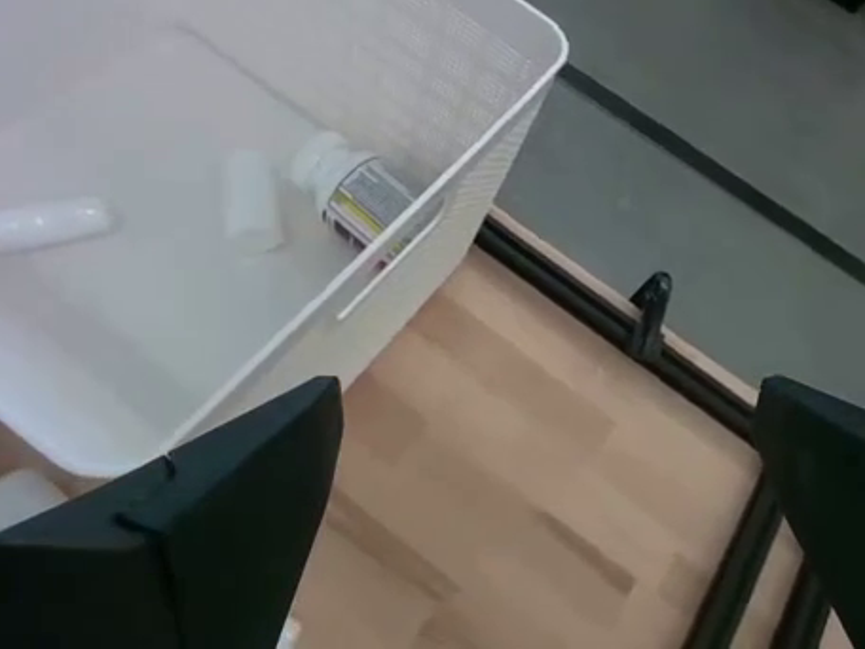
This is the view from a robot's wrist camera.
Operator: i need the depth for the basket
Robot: 19.7 in
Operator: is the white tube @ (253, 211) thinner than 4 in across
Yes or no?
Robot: yes
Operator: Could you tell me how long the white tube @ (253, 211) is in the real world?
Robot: 3.2 in
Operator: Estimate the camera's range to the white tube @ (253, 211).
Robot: 17.8 in
